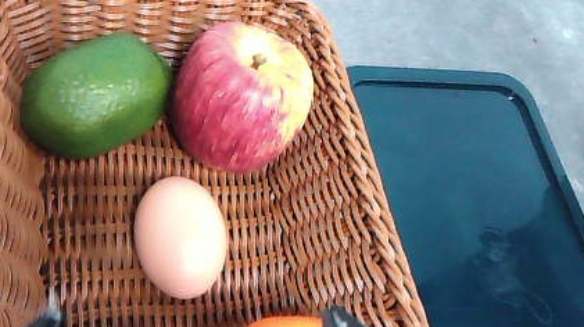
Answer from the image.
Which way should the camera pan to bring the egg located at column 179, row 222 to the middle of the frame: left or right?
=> Left
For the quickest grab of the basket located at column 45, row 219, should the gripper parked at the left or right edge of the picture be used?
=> Left
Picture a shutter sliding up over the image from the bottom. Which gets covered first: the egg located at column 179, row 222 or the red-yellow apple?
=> The egg
